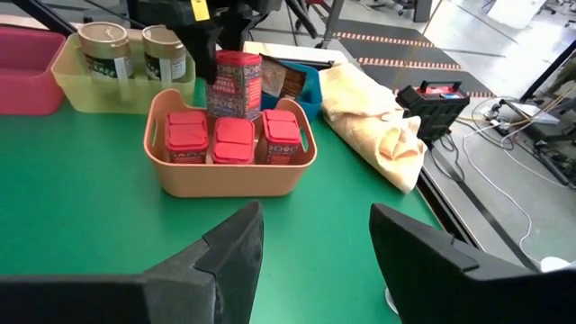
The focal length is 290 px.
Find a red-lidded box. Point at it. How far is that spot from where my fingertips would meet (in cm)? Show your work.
Where the fingertips would meet: at (320, 213), depth ≈ 10.9 cm
Red-lidded box: at (232, 149), depth ≈ 33.5 cm
Forward = object depth - fingertip depth = 33.5 - 10.9 = 22.6 cm
Right of the fingertips ≈ -8.0 cm
Down from the fingertips ≈ -3.5 cm
Distance = √(forward² + right² + down²) = √(22.6² + (-8.0)² + (-3.5)²) = 24.2 cm
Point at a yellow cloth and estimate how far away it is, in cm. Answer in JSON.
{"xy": [363, 111], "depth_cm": 51.5}
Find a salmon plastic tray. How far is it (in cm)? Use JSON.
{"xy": [189, 180], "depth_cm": 33.3}
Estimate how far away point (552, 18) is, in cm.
481.5
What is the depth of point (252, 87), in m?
0.357
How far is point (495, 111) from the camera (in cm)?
269.5
